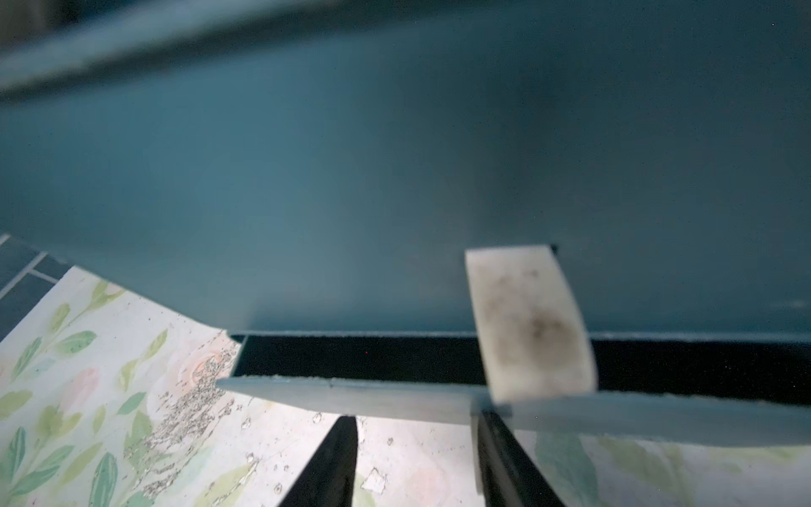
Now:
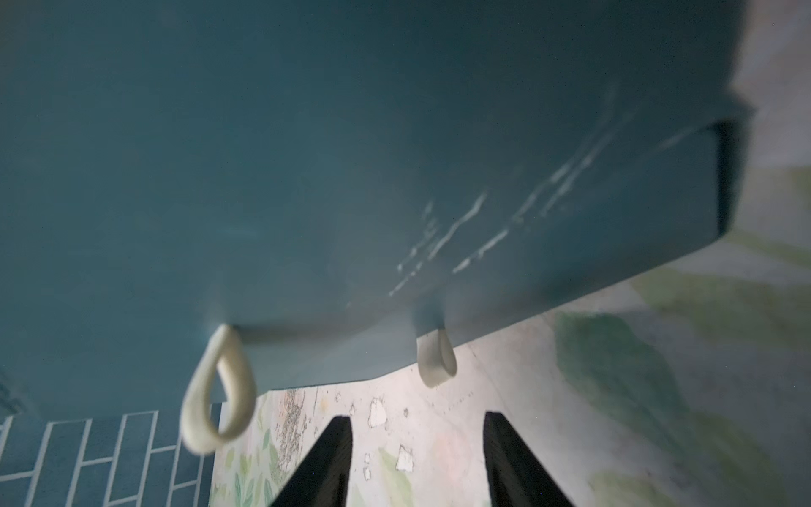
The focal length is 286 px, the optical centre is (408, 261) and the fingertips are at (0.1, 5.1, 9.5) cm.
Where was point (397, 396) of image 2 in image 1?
[383, 424]
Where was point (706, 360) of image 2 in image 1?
[613, 475]
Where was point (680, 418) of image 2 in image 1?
[593, 502]
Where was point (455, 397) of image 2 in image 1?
[446, 444]
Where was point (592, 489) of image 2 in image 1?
out of view
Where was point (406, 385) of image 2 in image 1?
[398, 418]
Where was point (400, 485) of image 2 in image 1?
[362, 502]
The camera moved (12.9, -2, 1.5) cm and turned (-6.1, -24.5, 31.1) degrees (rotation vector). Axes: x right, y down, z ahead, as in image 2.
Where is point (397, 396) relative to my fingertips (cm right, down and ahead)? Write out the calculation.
In image 1: (383, 424)
Lens distortion: small
With the camera's turn undone = (383, 424) rotated by (6.1, 24.5, -31.1) degrees = (590, 358)
Parallax in x = 590 - 397 = 193 px
Pixels from centre = 590 - 408 = 182 px
Depth = (focal length × move right - pixels from centre × move ahead) / parallax = (286 × 12.9 - 182 × 1.5) / 193 = (3689.4 - 273) / 193 = 3416.4 / 193 = 17.7 cm
Right of the camera ≈ -0.7 cm
Down from the camera ≈ 7.8 cm
From the fingertips = (right, down, depth) - fingertips = (-0.7, 7.8, 17.7) - (0.1, 5.1, 9.5) = (-0.8, 2.7, 8.2) cm
Would the fingertips close on that exact spot? no
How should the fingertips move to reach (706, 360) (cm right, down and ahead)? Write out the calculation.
In image 1: (613, 475)
Lens distortion: small
With the camera's turn undone = (613, 475) rotated by (6.1, 24.5, -31.1) degrees = (1037, 303)
Parallax in x = 1037 - 706 = 331 px
Pixels from centre = 1037 - 408 = 629 px
Depth = (focal length × move right - pixels from centre × move ahead) / parallax = (286 × 12.9 - 629 × 1.5) / 331 = (3689.4 - 943.5) / 331 = 2745.9 / 331 = 8.3 cm
Right of the camera ≈ 8.7 cm
Down from the camera ≈ 2.7 cm
From the fingertips = (right, down, depth) - fingertips = (8.7, 2.7, 8.3) - (0.1, 5.1, 9.5) = (8.6, -2.4, -1.2) cm
Would the fingertips close on that exact spot? no
